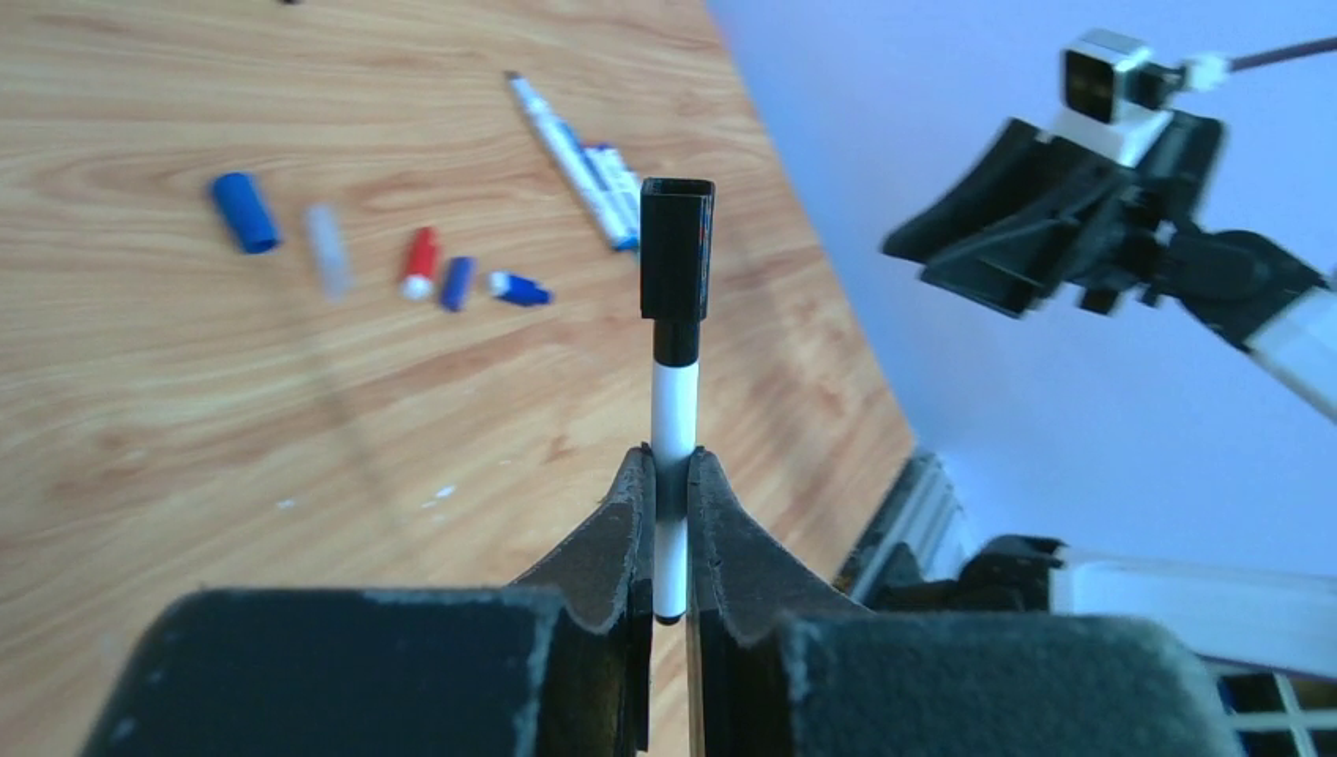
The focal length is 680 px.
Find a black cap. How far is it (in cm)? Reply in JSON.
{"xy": [675, 201], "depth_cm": 11.3}
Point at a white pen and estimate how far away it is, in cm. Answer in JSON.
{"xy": [554, 133], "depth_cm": 45.5}
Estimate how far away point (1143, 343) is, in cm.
70.1
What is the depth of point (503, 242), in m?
0.402
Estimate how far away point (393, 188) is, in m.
0.355
